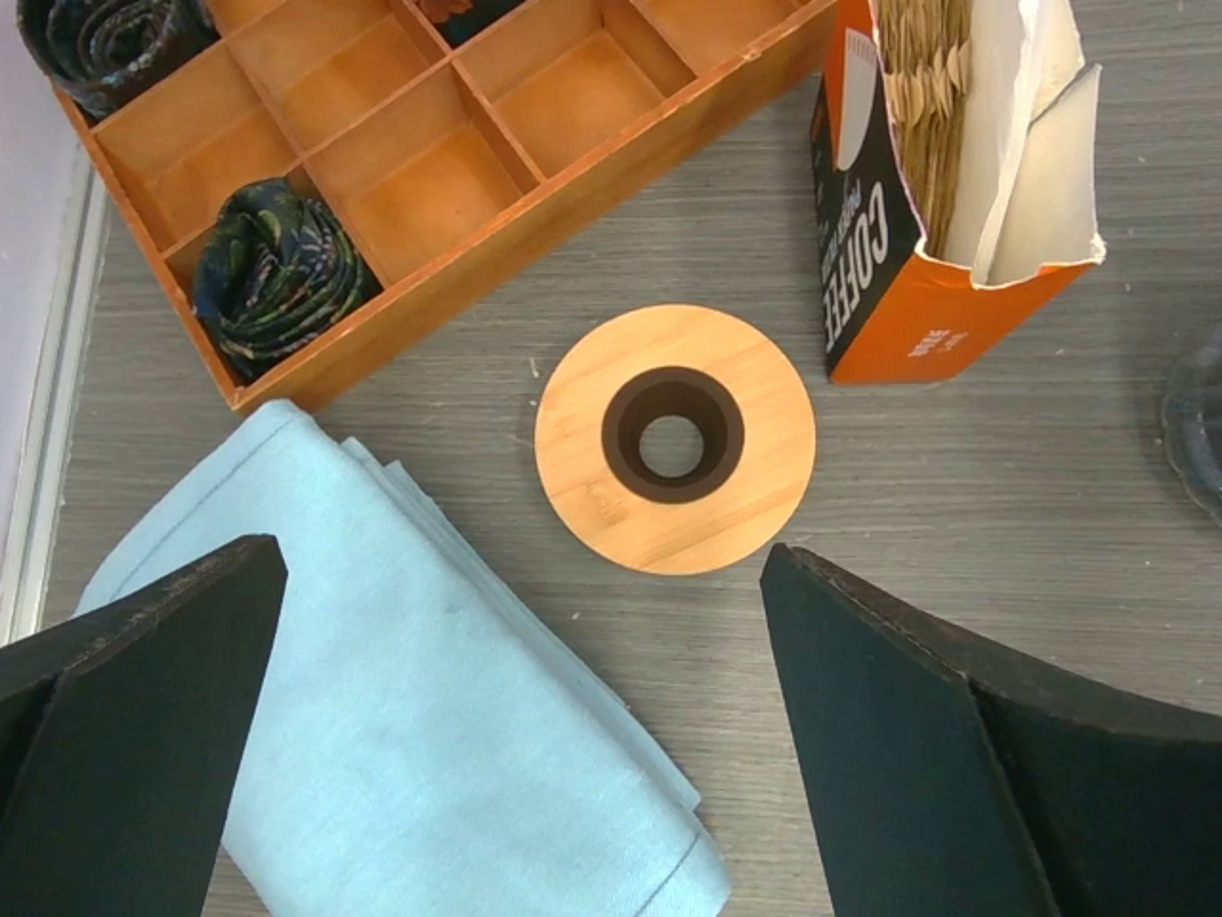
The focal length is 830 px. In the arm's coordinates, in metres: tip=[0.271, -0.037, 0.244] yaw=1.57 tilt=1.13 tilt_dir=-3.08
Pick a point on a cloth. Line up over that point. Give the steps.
Cloth: pixel (285, 277)
Where the gripper would land: (594, 633)
Error right in the picture ≈ -0.127 m
Error up in the picture ≈ 0.148 m
Picture right, in the arm's axes = (cos(yaw), sin(yaw)) = (cos(1.57), sin(1.57)) = (0.001, 1.000)
Picture up, in the arm's axes = (-sin(yaw), cos(yaw)) = (-1.000, 0.001)
Move = error right × picture right + error up × picture up = -0.127 × (0.001, 1.000) + 0.148 × (-1.000, 0.001) = (-0.148, -0.127) m
Goal = tip + move = (0.271, -0.037) + (-0.148, -0.127) = (0.123, -0.164) m
Length of the move = √((-0.148)² + (-0.127)²) = 0.195 m
Lined up before moving (within 0.02 m)? 0.195 ≥ 0.02, so no
